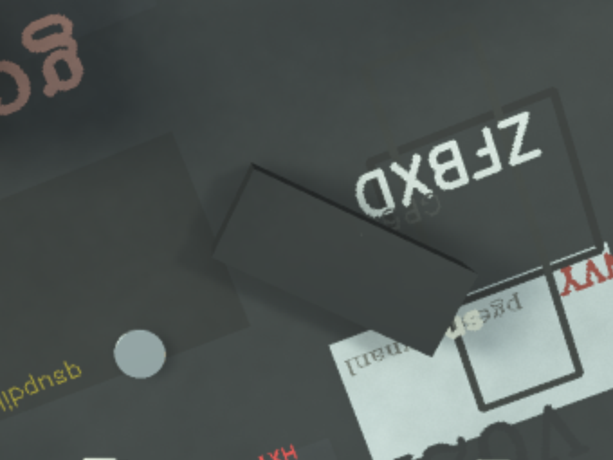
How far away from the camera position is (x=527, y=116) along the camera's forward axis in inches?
12.54

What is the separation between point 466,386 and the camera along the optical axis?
1.115 feet

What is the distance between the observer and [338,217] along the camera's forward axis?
0.971ft

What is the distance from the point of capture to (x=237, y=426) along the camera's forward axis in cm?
33.1

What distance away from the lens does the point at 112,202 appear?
0.305 m

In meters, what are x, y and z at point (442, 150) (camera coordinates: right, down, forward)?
(0.055, -0.032, 0.317)

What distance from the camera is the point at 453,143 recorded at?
0.317m

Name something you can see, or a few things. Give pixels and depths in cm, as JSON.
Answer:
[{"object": "coin", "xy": [139, 354], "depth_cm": 31.7}, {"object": "block", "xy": [341, 260], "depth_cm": 30.0}]

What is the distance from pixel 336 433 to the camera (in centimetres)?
33.7

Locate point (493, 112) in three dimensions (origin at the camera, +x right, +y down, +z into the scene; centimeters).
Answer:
(7.4, -4.7, 31.6)

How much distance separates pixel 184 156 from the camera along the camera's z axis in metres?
0.305
